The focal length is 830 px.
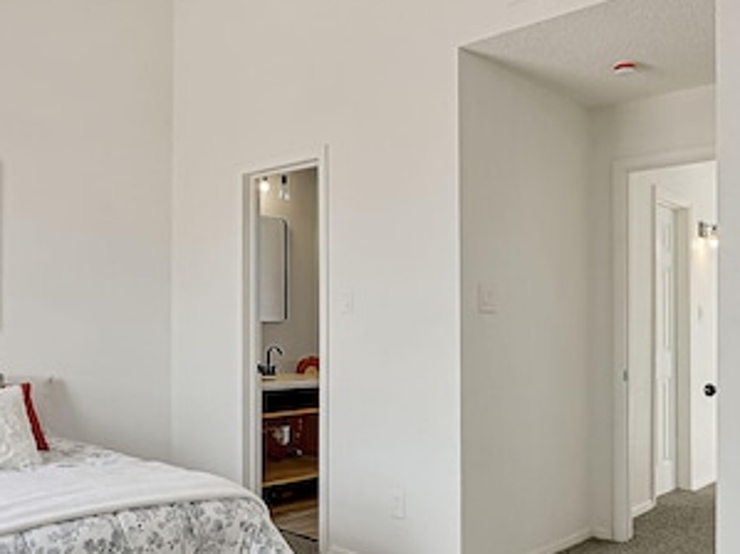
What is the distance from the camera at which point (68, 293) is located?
461cm

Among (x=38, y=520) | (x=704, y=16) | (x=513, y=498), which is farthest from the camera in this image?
(x=513, y=498)

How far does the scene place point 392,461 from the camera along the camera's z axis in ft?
12.6

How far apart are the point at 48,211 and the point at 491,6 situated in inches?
103

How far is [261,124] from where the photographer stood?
14.8 ft

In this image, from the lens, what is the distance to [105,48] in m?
4.84

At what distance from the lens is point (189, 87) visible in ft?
16.5

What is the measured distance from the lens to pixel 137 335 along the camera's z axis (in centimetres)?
488

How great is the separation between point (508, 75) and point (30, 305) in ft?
9.08

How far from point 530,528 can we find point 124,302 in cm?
261

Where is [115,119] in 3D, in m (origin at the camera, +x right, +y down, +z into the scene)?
(-1.51, -0.92, 4.87)

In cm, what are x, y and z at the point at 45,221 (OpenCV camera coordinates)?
(-181, -31, 453)

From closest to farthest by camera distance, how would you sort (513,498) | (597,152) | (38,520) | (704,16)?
(38,520), (704,16), (513,498), (597,152)

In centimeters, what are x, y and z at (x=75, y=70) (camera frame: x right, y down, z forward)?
(-169, -117, 471)

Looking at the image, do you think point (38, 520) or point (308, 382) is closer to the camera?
point (38, 520)

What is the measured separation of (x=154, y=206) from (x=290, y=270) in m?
1.44

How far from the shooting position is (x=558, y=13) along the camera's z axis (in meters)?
3.30

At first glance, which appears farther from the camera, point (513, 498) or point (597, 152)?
point (597, 152)

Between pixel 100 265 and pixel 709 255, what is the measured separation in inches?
159

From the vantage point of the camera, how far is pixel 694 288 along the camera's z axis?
565 centimetres

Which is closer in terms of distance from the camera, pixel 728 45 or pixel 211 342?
pixel 728 45

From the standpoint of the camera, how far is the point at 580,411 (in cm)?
444

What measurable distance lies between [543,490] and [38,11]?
3718mm
